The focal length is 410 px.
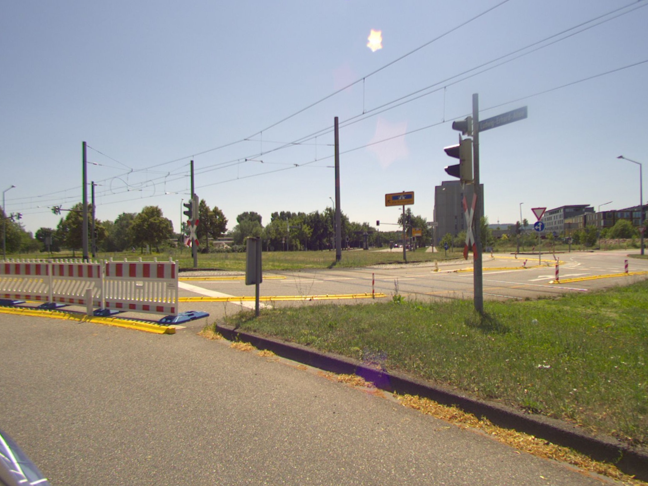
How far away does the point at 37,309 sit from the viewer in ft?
28.5

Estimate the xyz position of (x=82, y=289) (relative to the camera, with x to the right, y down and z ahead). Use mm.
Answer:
(-7360, 1392, 12751)

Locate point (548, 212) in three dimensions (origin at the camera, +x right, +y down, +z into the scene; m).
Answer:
(12.43, -1.61, 22.62)

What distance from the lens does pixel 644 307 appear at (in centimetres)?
818

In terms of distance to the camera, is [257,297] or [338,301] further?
[257,297]

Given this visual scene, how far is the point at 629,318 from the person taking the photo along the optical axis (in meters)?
7.14

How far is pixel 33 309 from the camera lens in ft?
28.2

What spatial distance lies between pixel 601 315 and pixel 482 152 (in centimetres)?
358

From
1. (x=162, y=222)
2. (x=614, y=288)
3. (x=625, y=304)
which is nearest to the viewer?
(x=625, y=304)

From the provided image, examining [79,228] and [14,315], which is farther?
[79,228]

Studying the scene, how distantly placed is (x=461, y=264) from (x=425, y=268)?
12.2 feet

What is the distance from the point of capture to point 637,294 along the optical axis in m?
9.76

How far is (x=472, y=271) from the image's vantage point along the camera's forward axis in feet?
59.9

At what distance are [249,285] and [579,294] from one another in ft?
30.5

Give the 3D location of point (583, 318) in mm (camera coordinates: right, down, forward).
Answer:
(4439, 1257, 6990)

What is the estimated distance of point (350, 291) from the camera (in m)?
11.5

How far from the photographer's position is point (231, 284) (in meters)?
13.4

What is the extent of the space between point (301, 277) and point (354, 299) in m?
6.47

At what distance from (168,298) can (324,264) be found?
47.1ft

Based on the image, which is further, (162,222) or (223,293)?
(162,222)

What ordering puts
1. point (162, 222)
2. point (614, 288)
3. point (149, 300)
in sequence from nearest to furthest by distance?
point (149, 300) < point (614, 288) < point (162, 222)

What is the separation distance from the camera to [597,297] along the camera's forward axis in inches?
375

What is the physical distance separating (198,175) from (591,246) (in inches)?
1254
